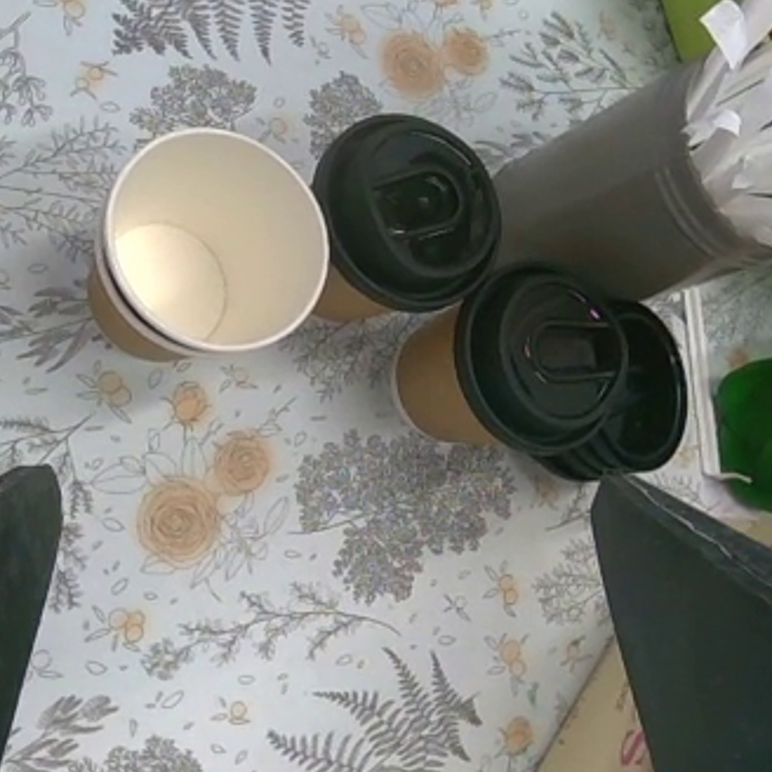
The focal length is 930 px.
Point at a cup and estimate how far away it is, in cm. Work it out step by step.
Position in the image: (408, 196)
Endpoints: (407, 116), (407, 311)
Apparent size = 311 - 116 = 195 px
True size ≈ 8.4 cm
Depth = focal length * true size / apparent size = 930 * 8.4 / 195 = 40.1 cm
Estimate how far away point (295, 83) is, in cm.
49.4
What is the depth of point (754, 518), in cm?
58.5
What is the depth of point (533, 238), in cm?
50.0
